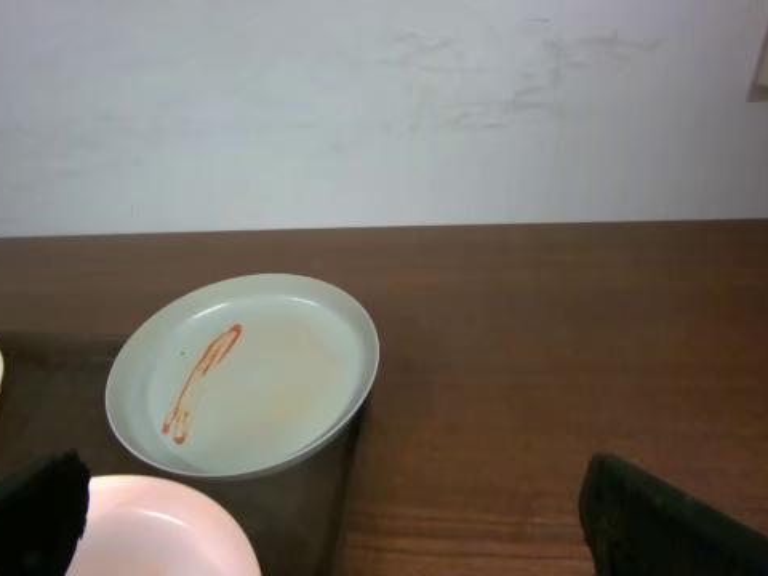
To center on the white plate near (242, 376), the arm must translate left.
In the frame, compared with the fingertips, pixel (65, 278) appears higher.
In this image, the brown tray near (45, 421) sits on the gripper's left.
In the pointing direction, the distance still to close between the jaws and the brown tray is 222 millimetres.
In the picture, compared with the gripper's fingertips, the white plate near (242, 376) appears higher.
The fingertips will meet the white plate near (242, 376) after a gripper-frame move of 67 millimetres left, 149 millimetres down and 249 millimetres forward.
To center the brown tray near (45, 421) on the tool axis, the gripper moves 206 millimetres left and 170 millimetres down.
